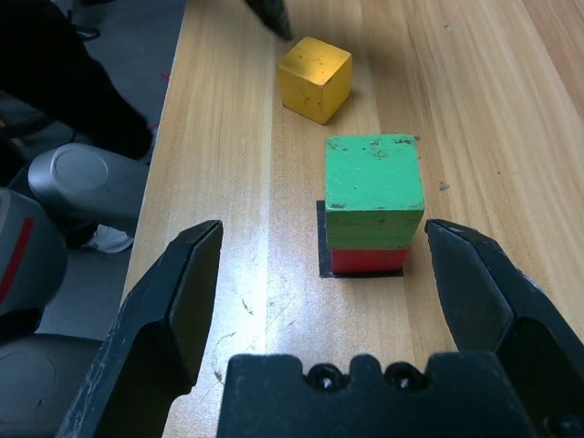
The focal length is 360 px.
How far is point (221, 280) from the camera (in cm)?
21.9
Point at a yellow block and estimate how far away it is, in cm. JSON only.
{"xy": [315, 70], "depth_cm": 24.8}
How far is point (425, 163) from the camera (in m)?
0.25
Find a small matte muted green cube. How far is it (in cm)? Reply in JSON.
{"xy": [374, 192], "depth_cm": 15.1}
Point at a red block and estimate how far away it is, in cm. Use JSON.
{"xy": [348, 260], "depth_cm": 19.7}
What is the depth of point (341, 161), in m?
0.16
